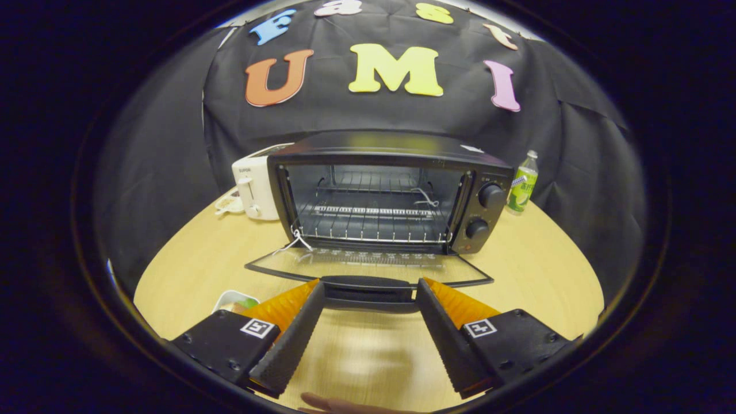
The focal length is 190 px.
Is the surface at x=407, y=232 more than 50 centimetres from where the picture was taken? Yes or no? no
camera to the surface at x=328, y=231 distance pls
Round it. Tell me briefly. 32 centimetres or so.
Farther one, the surface at x=348, y=125 or the surface at x=389, y=303? Tell me briefly. The surface at x=348, y=125.
Estimate the depth separation of the surface at x=282, y=142 relative to the surface at x=325, y=301. Round it. Tell me briefly. 47 centimetres.
how far away is the surface at x=455, y=94 from the camera in this shot
Round it. Answer in a sentence. I'd estimate 51 centimetres.
